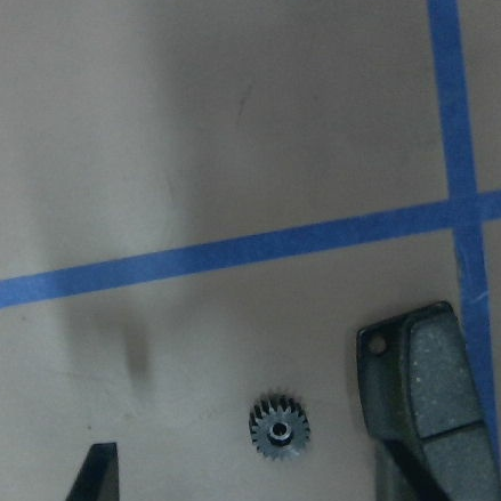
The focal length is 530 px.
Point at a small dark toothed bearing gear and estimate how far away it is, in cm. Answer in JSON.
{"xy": [277, 419], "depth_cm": 19.8}
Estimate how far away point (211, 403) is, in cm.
20.1
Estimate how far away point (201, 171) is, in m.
0.186
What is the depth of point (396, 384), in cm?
19.3
